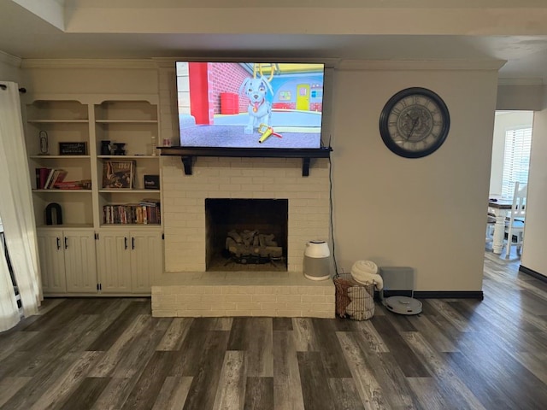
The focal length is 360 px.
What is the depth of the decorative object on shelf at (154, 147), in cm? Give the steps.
Edge pixels: (153, 135), (154, 156)
Physical size ≈ 21.1 cm
Apparent size = √((154 - 153)² + (156 - 135)²) = 21 px
Depth = focal length × physical size / apparent size = 360 × 21.1 / 21 = 361.7 cm
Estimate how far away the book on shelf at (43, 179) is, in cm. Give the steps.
Edge pixels: (43, 167), (43, 189)
Physical size ≈ 21.9 cm
Apparent size = 189 - 167 = 22 px
Depth = focal length × physical size / apparent size = 360 × 21.9 / 22 = 358.4 cm
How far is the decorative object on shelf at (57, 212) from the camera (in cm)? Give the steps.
Edge pixels: (52, 202), (52, 225)
Physical size ≈ 24.0 cm
Apparent size = 225 - 202 = 23 px
Depth = focal length × physical size / apparent size = 360 × 24.0 / 23 = 375.7 cm
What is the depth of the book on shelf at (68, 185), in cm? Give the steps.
Edge pixels: (54, 186), (83, 185)
Physical size ≈ 30.3 cm
Apparent size = √((83 - 54)² + (186 - 185)²) = 29 px
Depth = focal length × physical size / apparent size = 360 × 30.3 / 29 = 376.1 cm
